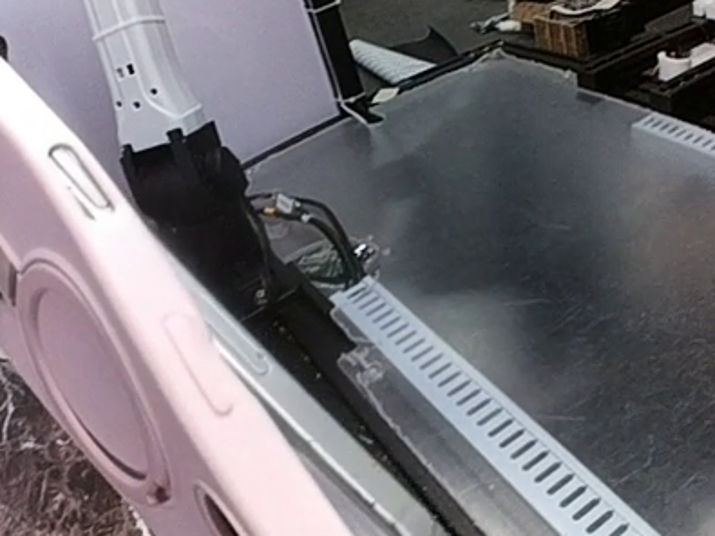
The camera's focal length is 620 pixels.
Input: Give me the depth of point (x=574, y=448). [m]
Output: Around 0.330 m
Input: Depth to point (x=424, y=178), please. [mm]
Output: Around 622 mm
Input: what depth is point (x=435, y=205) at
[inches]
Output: Around 22.6 in
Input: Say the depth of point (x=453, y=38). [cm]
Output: Around 321.6 cm
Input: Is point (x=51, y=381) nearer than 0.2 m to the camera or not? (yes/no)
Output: Yes
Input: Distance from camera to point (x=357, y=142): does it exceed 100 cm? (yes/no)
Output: No
